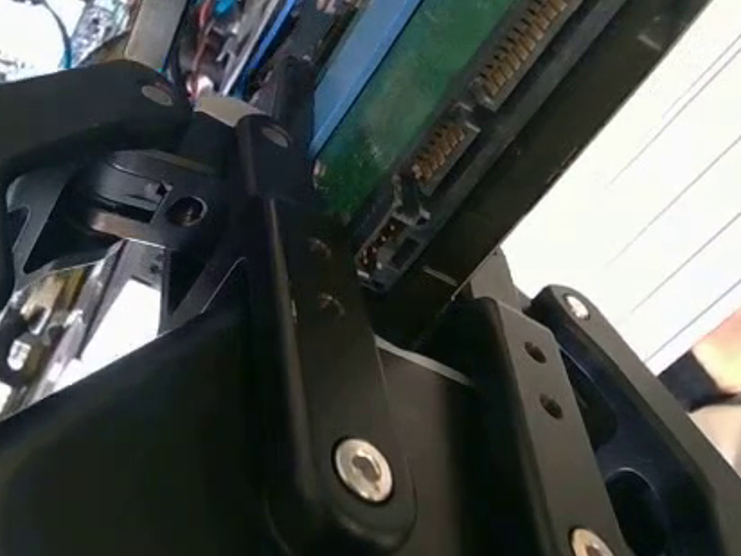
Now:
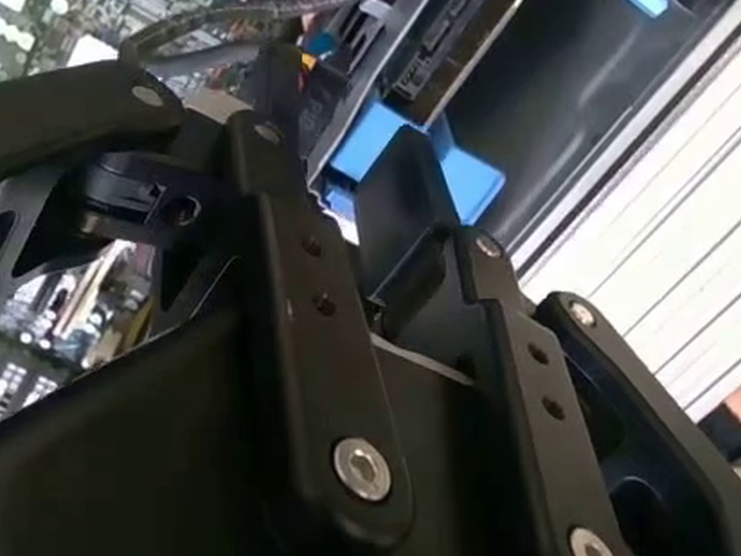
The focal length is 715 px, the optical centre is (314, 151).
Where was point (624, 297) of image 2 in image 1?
[589, 243]
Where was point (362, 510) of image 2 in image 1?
on the gripper
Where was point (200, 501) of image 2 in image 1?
on the gripper
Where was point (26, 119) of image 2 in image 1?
on the gripper
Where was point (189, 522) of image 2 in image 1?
on the gripper
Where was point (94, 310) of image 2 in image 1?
hidden
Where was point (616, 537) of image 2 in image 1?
on the gripper
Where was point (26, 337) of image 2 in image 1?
out of view
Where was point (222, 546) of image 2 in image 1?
on the gripper
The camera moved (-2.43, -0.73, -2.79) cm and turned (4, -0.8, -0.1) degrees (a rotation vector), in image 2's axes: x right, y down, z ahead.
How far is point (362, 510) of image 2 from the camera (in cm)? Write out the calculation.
In image 1: it moves with the camera, so can't triangulate
Depth ≈ 6.3 cm
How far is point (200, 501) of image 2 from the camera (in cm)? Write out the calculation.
In image 1: it moves with the camera, so can't triangulate
Depth ≈ 6.5 cm
